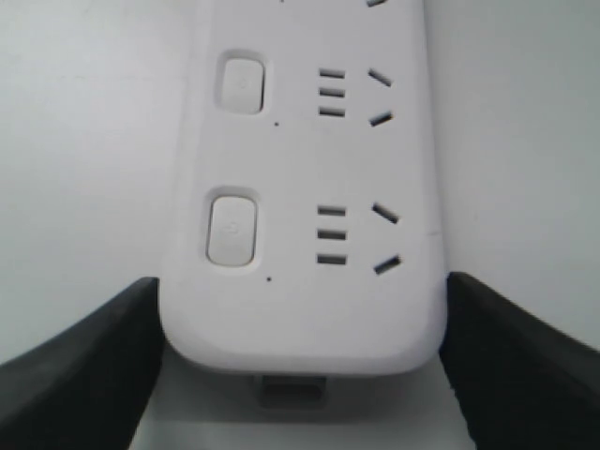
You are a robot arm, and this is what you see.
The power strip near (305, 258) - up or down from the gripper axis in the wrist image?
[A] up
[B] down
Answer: A
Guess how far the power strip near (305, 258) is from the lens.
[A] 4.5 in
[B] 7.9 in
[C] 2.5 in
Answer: A
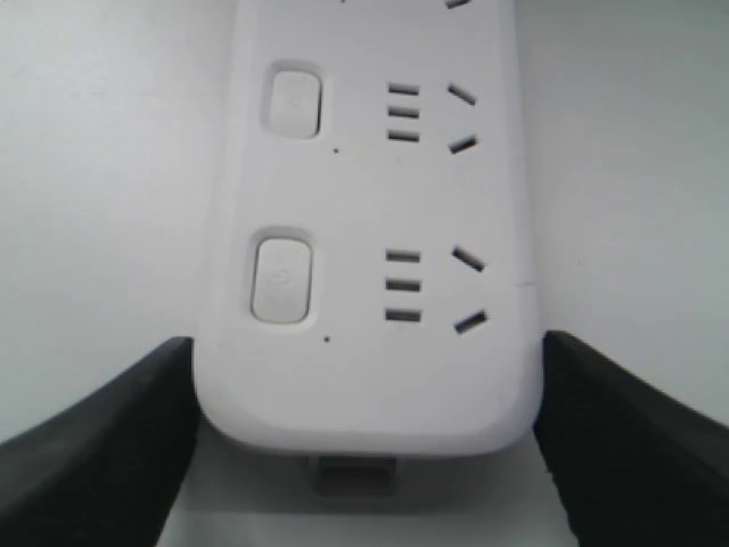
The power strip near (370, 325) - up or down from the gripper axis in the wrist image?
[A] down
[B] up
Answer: B
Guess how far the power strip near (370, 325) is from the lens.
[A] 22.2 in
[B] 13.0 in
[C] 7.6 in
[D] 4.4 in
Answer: D
